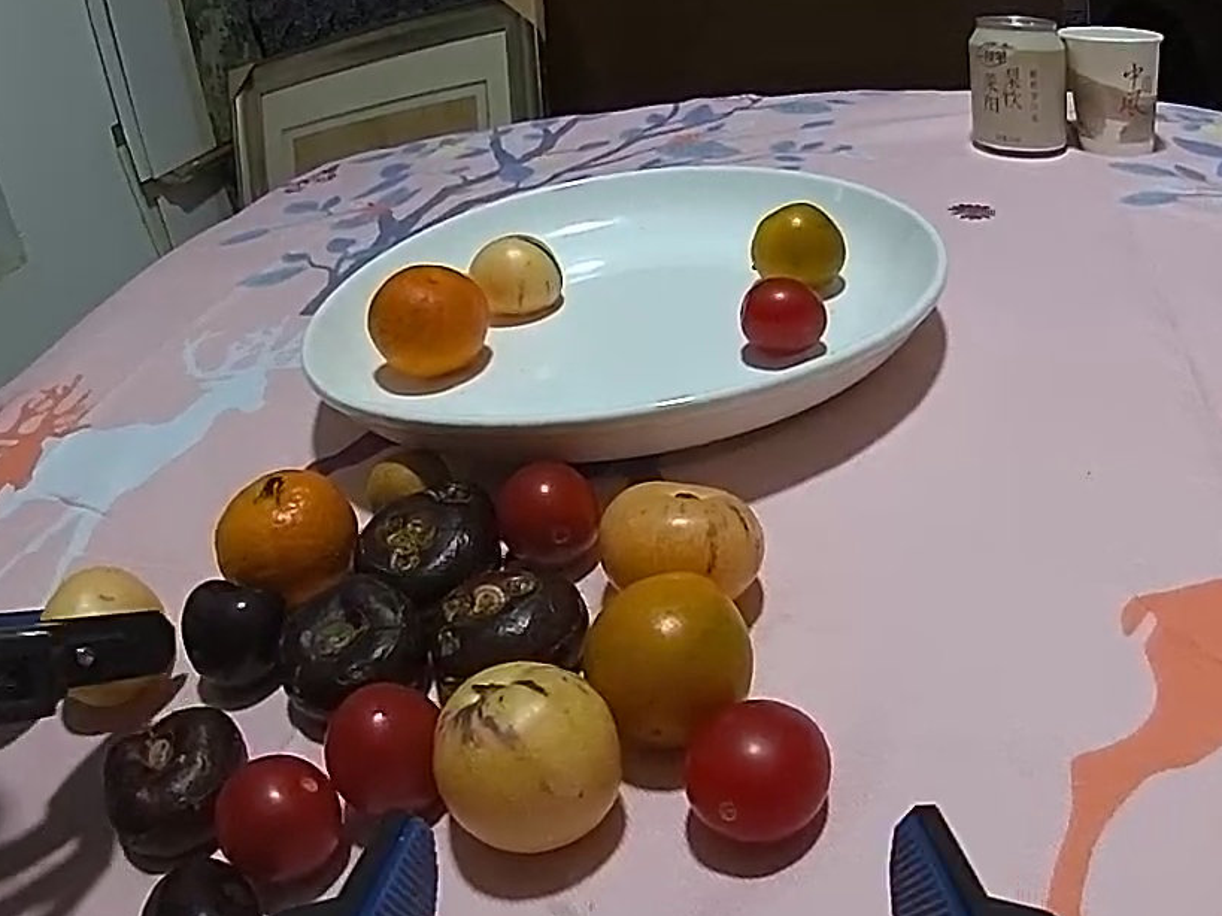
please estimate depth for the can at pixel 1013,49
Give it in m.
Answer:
Around 0.474 m.
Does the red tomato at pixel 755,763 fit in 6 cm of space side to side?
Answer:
Yes.
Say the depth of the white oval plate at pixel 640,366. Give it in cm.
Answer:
Around 33.7 cm.
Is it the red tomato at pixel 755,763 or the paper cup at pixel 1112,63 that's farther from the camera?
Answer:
The paper cup.
